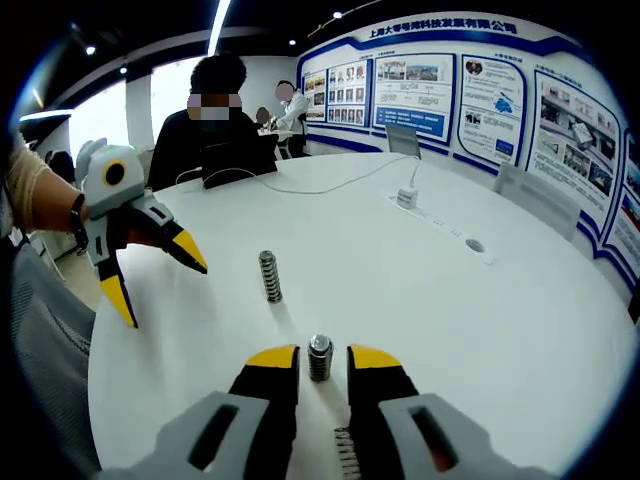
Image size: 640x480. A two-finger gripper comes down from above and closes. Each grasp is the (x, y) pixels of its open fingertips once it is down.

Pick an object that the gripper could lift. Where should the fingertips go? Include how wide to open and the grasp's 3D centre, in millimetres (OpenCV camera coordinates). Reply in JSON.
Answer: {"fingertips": [[292, 362], [346, 363]], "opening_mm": 37, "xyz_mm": [-3, 79, 129]}

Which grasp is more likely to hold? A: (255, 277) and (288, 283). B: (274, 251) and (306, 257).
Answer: A

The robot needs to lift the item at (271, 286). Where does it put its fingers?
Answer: [[254, 275], [289, 283]]

